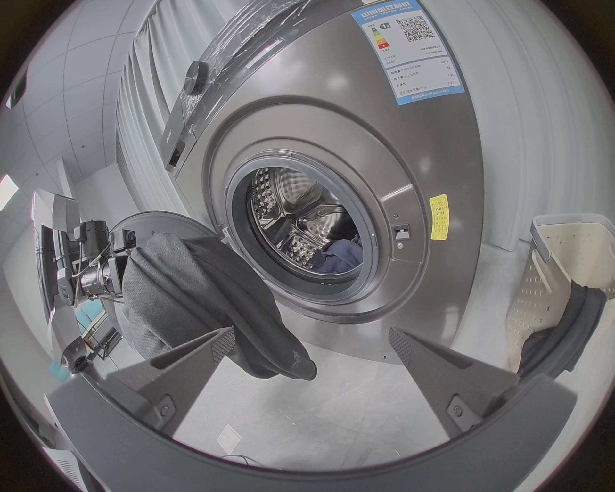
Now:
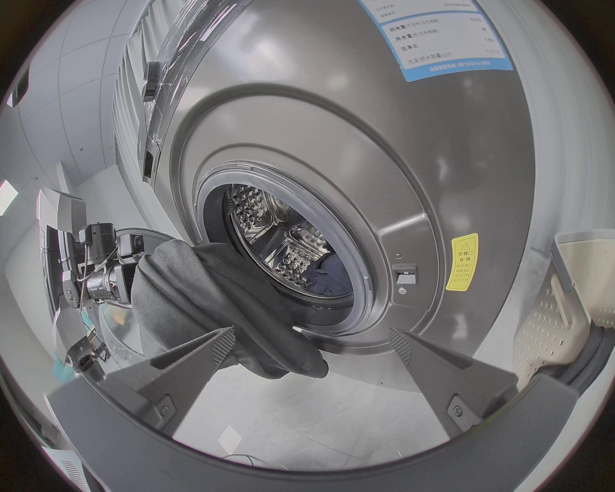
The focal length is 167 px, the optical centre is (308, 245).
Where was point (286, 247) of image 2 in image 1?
[292, 238]
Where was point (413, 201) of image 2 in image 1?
[402, 177]
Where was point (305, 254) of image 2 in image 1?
[310, 244]
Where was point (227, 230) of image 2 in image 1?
[247, 215]
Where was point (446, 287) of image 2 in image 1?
[431, 237]
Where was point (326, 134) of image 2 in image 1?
[345, 132]
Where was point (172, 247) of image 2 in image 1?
moved
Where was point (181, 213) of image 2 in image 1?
[204, 199]
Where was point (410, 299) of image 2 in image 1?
[406, 253]
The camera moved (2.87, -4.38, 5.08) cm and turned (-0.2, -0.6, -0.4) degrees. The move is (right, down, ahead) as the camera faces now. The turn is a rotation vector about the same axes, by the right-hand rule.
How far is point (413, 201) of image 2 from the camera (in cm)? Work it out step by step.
Match in image 1: (402, 177)
Lens distortion: too large to triangulate
Depth ≈ 10.0 cm
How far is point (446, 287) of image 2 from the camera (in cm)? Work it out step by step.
Match in image 1: (431, 237)
Lens distortion: too large to triangulate
Depth ≈ 12.1 cm
